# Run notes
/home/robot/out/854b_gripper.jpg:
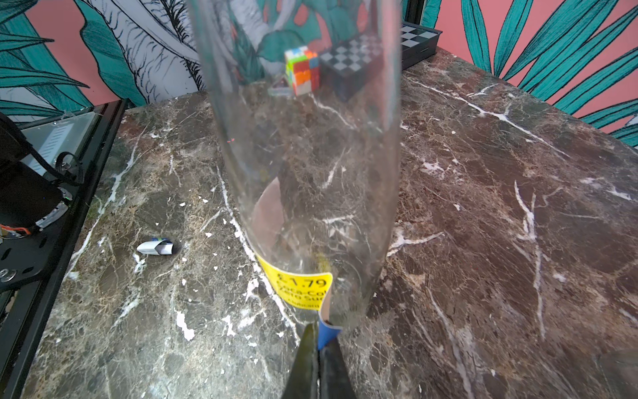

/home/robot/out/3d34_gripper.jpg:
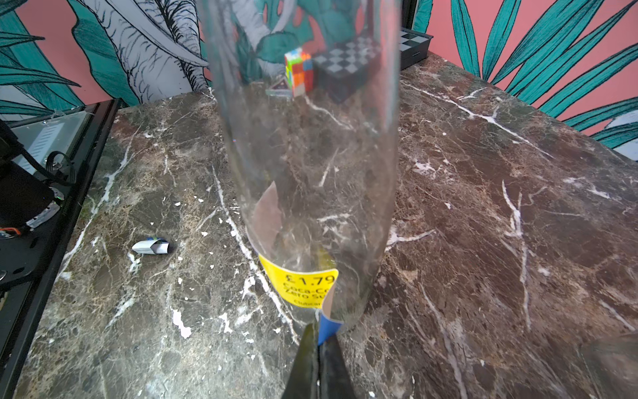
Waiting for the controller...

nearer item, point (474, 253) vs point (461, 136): point (474, 253)
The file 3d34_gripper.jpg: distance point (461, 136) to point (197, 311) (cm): 40.3
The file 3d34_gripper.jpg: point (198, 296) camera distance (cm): 22.5
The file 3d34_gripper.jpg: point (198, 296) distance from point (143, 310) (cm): 5.4
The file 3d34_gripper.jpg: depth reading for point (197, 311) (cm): 21.7
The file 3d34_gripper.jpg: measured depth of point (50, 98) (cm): 46.1
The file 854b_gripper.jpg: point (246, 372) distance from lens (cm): 18.4
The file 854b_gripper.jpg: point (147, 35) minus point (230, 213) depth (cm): 16.2
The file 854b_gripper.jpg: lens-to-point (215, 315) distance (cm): 21.4
